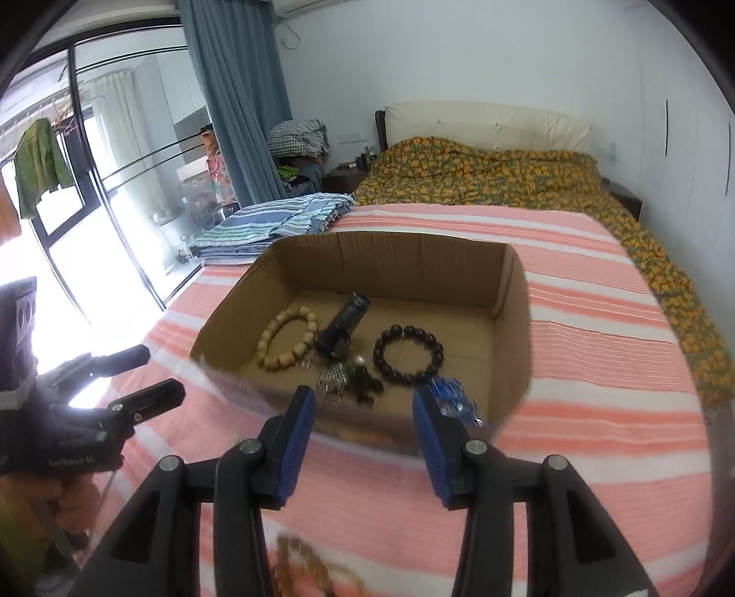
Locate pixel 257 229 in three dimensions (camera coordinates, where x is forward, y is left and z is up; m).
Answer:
(0.537, 0.215, 0.182)

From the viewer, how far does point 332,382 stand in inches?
10.63

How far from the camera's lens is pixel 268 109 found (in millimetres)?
1816

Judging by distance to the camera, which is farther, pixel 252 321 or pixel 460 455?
pixel 252 321

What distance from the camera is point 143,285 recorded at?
4.354 feet

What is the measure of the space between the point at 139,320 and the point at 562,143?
387.0 centimetres

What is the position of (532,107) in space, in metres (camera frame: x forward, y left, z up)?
(1.407, -1.312, 1.618)

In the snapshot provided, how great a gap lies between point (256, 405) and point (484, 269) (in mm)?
274

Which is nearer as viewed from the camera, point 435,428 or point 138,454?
point 435,428

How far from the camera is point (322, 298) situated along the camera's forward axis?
38.8cm

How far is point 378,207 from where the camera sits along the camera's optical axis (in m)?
0.610

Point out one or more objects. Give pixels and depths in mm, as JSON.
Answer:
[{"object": "cardboard box", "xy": [510, 322], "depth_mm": 238}]

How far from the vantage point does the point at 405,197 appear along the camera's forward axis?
1475mm

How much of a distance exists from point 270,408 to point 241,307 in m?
0.138

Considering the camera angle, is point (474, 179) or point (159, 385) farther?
point (474, 179)

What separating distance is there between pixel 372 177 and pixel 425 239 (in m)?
1.792

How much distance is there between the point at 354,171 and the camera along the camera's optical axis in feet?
7.188

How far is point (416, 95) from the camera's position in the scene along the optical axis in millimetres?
1687
